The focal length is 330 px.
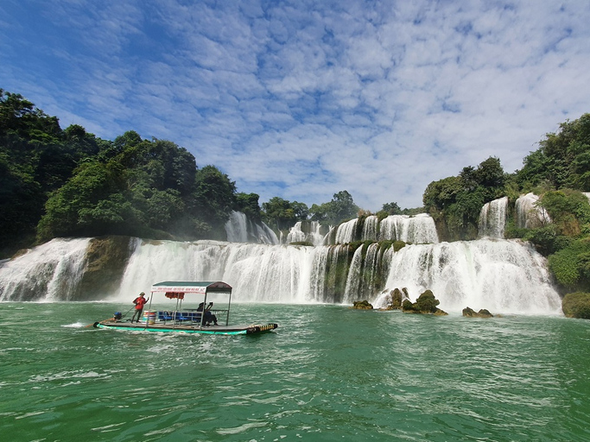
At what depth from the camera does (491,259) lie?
21498 millimetres

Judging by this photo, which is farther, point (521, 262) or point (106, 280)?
point (106, 280)

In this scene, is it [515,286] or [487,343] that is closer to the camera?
[487,343]

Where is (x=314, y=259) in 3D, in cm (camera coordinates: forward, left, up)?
(2818, -172, -328)

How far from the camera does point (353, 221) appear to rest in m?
35.9

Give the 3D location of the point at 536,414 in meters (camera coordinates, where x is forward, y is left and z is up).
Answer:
(5.40, -4.02, -3.23)

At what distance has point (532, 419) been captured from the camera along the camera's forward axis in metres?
5.24

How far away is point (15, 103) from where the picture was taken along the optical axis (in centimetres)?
3998

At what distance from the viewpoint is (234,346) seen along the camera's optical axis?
413 inches

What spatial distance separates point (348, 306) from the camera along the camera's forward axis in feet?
79.0

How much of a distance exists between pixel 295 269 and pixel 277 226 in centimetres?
3789

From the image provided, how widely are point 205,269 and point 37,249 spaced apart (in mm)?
14019

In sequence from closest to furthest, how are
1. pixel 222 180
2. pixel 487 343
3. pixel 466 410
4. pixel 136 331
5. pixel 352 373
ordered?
pixel 466 410 → pixel 352 373 → pixel 487 343 → pixel 136 331 → pixel 222 180

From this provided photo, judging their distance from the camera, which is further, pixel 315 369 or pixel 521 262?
pixel 521 262

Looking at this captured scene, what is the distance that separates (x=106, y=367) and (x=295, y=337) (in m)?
5.95

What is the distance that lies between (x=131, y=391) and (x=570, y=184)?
35.8 m

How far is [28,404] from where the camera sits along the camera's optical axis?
5683 mm

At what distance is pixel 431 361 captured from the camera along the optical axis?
8733 millimetres

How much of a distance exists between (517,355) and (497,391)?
3557 mm

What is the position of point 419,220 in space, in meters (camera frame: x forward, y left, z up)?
(32.23, -12.25, 0.03)

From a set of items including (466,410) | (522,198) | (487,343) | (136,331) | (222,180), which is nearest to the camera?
(466,410)

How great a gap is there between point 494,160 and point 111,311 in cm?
3613

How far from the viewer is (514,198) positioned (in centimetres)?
2758
